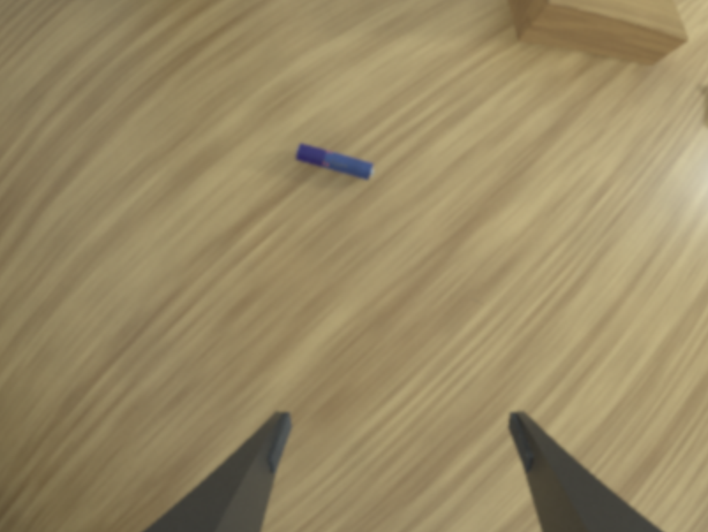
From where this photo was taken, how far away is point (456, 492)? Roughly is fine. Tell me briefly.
That's 23 cm.
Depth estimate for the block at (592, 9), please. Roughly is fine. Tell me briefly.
Somewhere near 22 cm.
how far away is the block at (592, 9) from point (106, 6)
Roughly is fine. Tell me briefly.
Estimated: 34 cm.
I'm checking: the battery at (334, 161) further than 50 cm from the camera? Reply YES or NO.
NO
